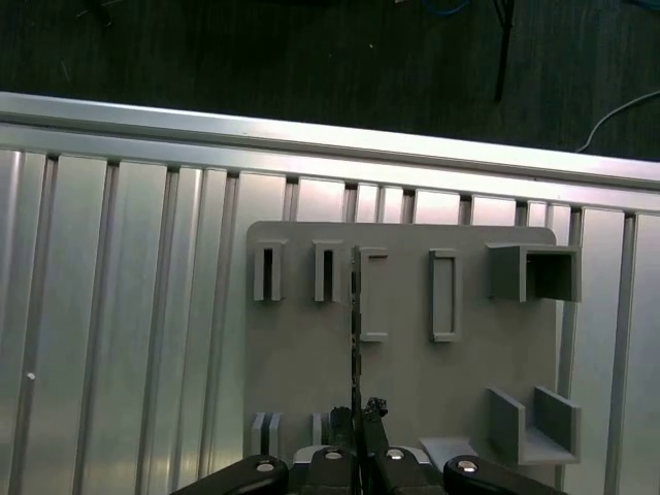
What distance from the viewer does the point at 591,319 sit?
0.281 m

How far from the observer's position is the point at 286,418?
26.3 cm

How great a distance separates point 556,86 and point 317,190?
117.2 centimetres

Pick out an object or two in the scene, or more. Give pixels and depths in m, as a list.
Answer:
- floor (205, 46): 1.088 m

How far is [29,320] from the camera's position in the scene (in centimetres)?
26.2

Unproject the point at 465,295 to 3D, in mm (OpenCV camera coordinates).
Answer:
(91, 28, 270)

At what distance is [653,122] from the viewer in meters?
1.163

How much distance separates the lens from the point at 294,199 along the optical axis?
0.901 feet

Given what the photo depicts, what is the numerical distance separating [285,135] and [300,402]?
17.5 centimetres

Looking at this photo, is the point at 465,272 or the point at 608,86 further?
the point at 608,86

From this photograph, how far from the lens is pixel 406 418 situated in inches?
10.54

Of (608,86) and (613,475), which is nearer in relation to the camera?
(613,475)

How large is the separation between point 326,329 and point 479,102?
41.79 inches

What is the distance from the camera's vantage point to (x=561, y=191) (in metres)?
0.282

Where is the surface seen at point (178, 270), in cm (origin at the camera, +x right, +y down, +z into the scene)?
(-9.8, 1.2, 26.8)

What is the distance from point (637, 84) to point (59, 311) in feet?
4.897

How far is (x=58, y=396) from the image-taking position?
262 millimetres

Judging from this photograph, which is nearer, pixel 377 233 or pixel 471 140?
pixel 377 233
